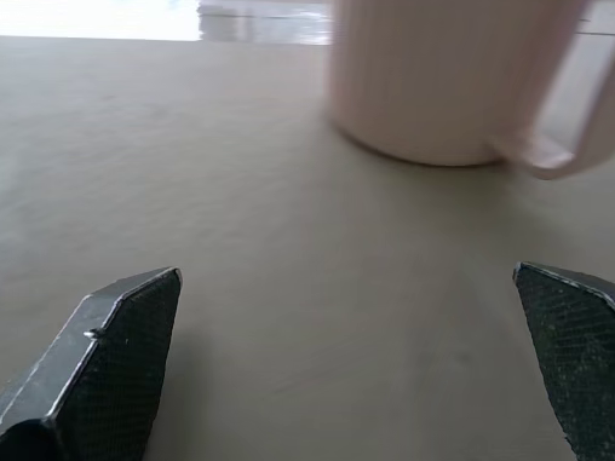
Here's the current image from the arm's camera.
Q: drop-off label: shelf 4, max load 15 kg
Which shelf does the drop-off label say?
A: Shelf 4
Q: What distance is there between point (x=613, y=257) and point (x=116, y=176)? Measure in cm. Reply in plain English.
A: My estimate is 14.3 cm.
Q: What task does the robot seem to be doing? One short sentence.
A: It looks like the open gripper is near a mug, possibly to pick it up, though the photo alone can't confirm that.
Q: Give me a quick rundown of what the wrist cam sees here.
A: Two dark gripper fingers with textured inner faces sit at the lower left and lower right, open over a plain greyish surface. A pale pink mug with its handle on the right is at the top, partly cut off by the frame. The background along the top edge is bright and blurry.
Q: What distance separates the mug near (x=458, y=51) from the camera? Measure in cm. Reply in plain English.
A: Its depth is about 13.3 cm.
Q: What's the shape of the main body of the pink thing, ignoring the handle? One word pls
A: Cylindrical
